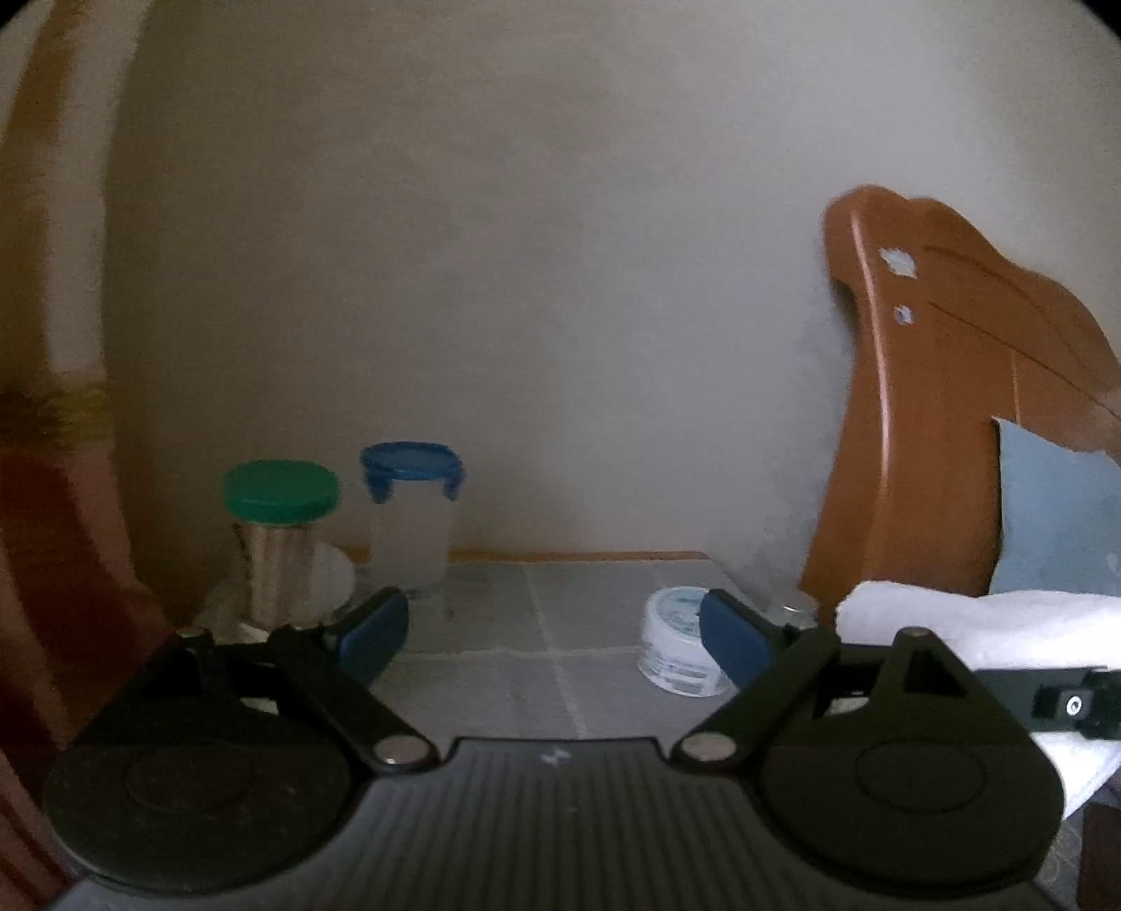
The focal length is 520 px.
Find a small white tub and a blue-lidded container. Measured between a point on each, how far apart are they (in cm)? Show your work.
Small white tub: pixel (673, 649), depth ≈ 37.5 cm
Blue-lidded container: pixel (412, 519), depth ≈ 35.5 cm
Difference in the image plane ≈ 21.5 cm
Depth difference = 37.5 - 35.5 = 2.0 cm
Total distance = √(difference in the image plane² + depth difference²) = √(21.5² + 2.0²) = 21.6 cm
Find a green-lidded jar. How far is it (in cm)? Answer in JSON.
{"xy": [281, 540], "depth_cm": 21.7}
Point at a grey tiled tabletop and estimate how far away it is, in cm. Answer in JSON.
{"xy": [491, 631], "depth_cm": 43.9}
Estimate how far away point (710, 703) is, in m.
0.378
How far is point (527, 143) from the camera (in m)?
0.457
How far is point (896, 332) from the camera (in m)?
0.476
